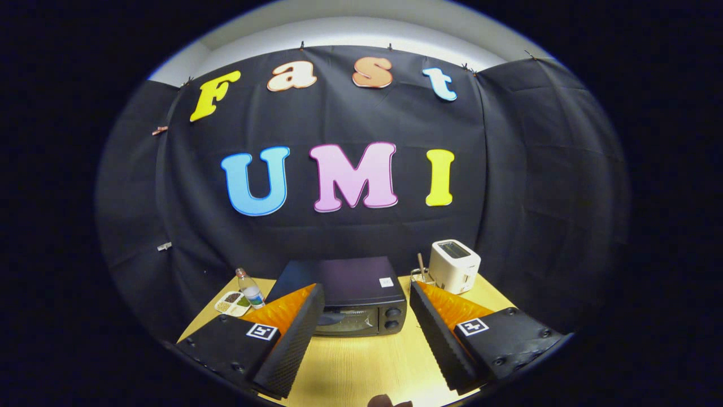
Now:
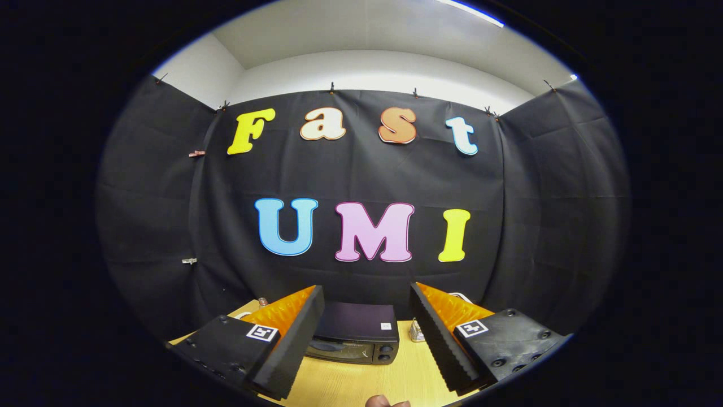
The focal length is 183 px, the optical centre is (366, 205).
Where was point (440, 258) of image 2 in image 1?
[428, 201]
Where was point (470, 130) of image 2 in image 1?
[448, 79]
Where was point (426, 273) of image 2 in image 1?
[414, 219]
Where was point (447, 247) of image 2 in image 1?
[433, 190]
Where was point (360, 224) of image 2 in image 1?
[339, 168]
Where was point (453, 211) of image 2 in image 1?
[436, 152]
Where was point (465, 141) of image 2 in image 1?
[443, 88]
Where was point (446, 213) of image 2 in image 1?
[429, 154]
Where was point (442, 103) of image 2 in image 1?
[418, 56]
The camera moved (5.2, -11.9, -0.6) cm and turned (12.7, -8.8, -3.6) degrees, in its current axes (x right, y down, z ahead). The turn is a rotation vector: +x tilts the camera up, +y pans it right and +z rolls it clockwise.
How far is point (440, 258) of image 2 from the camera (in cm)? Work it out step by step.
In image 1: (428, 201)
Lens distortion: too large to triangulate
Depth by eye ≈ 79.1 cm
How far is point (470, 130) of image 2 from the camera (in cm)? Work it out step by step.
In image 1: (448, 79)
Lens distortion: too large to triangulate
Depth by eye ≈ 82.3 cm
